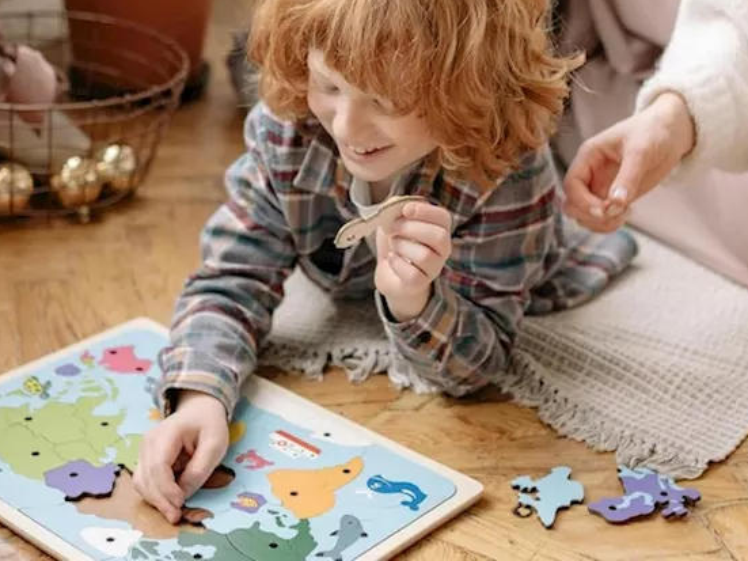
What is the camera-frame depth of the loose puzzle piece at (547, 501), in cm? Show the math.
Edge pixels: (511, 488), (584, 489)
Physical span across the view ≈ 5.1 cm
Apparent span = sqrt((584 - 511)^2 + (489 - 488)^2) = 73 px
Focal length ≈ 1590 px
Depth = focal length * physical span / apparent span = 1590 * 5.1 / 73 = 111.1 cm
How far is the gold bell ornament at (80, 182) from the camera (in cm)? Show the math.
Edge pixels: (78, 155), (78, 208)
Physical span across the view ≈ 4.9 cm
Apparent span = 208 - 155 = 53 px
Depth = focal length * physical span / apparent span = 1590 * 4.9 / 53 = 147.0 cm
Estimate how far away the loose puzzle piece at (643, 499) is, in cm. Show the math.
Edge pixels: (586, 505), (700, 494)
Physical span across the view ≈ 8.0 cm
Apparent span = sqrt((700 - 586)^2 + (505 - 494)^2) = 115 px
Depth = focal length * physical span / apparent span = 1590 * 8.0 / 115 = 110.6 cm
